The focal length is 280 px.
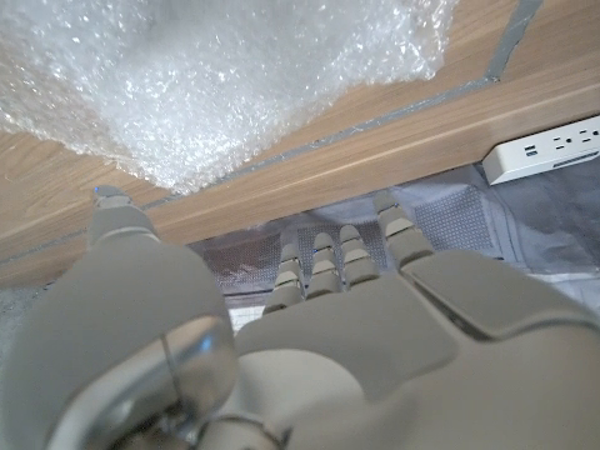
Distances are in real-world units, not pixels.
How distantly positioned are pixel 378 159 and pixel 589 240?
330 millimetres

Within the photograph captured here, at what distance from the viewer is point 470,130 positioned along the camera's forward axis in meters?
0.406

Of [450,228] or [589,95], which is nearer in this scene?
[589,95]

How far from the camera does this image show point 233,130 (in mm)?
238

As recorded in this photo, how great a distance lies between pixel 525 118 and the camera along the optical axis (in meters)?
0.403

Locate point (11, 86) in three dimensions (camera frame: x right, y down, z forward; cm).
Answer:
(-18.8, -8.3, 16.8)

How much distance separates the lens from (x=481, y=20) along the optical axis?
22.4cm

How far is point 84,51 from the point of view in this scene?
15.6cm

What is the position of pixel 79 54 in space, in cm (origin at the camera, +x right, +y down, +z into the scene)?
(-13.1, -9.3, 15.7)

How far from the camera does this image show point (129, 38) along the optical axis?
15.6 centimetres

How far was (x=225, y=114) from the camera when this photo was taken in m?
0.222

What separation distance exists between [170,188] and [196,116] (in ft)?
0.311

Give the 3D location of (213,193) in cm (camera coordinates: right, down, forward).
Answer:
(-13.6, -4.5, 42.2)

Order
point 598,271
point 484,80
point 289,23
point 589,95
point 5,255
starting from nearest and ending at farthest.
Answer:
point 289,23
point 484,80
point 589,95
point 598,271
point 5,255

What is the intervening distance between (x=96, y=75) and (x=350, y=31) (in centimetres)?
16.3

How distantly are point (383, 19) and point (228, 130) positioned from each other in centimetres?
13.4

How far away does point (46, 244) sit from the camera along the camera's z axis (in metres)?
0.494

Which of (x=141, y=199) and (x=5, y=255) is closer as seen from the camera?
(x=141, y=199)

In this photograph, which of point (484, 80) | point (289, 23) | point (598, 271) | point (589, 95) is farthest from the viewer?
point (598, 271)

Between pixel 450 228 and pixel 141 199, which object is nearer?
pixel 141 199

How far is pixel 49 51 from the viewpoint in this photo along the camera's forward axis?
153mm

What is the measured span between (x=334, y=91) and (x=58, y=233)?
51.4 cm

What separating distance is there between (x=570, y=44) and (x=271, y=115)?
0.276m
